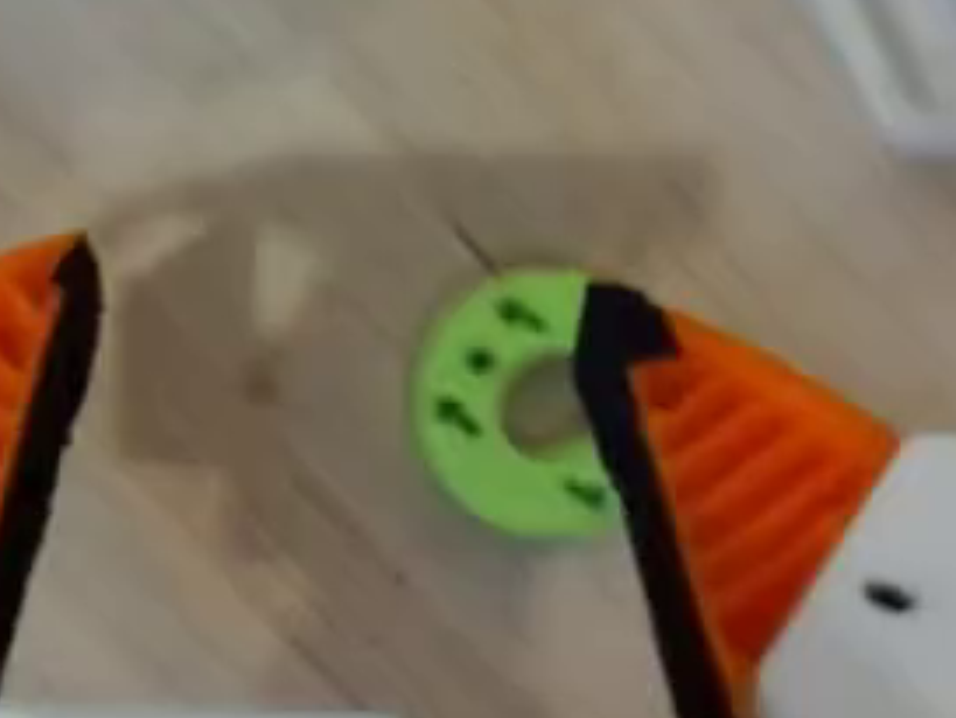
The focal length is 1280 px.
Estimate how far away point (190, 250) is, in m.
0.426
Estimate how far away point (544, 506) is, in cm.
41.6
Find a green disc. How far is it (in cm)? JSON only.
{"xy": [534, 488], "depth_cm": 41.5}
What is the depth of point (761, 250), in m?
0.439
